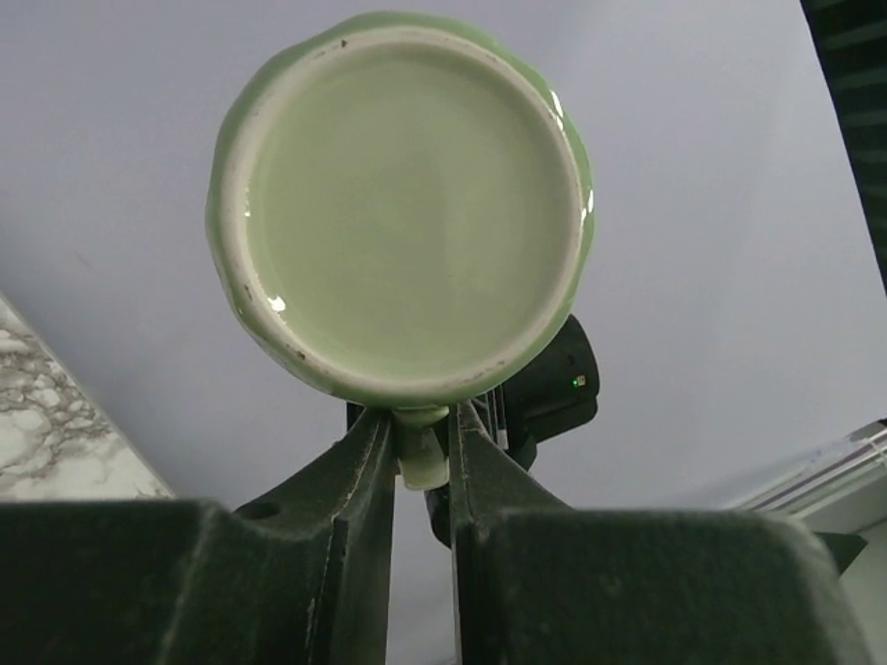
1. Looking at this frame, how far are the fingertips from the mug? A rough figure will do. Answer in a sentence.
The mug is located 6 cm from the end effector's fingertips.
